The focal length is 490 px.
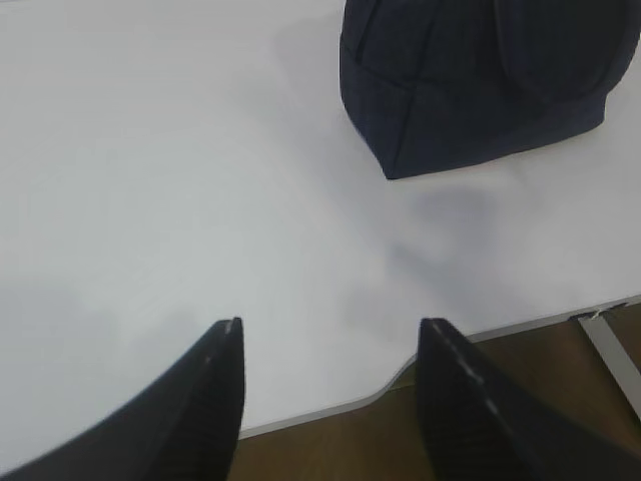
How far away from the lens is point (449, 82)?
14.52 inches

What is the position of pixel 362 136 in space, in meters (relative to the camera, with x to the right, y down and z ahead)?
(0.040, -0.085, 0.478)

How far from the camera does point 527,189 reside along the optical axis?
447 mm

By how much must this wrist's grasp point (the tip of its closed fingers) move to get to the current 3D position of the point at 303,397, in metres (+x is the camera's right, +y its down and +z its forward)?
(-0.014, 0.079, 0.207)

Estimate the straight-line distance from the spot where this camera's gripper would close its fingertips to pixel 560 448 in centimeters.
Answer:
6.1

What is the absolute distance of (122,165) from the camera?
459 mm

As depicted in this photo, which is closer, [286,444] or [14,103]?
[286,444]

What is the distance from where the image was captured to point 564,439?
0.070 metres

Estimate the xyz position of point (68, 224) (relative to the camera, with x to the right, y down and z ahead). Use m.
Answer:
(-0.210, 0.001, 0.414)

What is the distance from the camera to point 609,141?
0.488m

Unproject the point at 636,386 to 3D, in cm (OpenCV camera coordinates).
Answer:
(63.7, 32.7, 100.2)

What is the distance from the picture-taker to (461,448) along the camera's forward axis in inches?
3.45

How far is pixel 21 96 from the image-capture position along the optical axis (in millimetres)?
521

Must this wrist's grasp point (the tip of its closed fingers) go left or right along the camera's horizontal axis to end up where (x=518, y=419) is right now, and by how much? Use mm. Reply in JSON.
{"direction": "right", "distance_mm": 27}

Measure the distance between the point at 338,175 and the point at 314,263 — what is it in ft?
0.330

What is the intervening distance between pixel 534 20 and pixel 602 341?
0.952m

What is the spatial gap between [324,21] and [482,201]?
343mm

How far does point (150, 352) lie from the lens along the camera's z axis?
34.4cm

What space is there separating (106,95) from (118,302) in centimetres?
26.1

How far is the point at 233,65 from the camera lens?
568 mm

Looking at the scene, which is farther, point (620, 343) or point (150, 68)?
point (620, 343)

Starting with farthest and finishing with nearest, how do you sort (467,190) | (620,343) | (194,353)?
(620,343) > (467,190) > (194,353)

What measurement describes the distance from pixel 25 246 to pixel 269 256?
0.196 meters

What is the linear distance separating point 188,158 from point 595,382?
100.0 centimetres

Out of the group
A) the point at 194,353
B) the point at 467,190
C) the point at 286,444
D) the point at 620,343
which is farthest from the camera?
the point at 620,343

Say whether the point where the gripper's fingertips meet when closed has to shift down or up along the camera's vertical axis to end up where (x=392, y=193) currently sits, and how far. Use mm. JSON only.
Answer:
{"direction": "up", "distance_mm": 63}
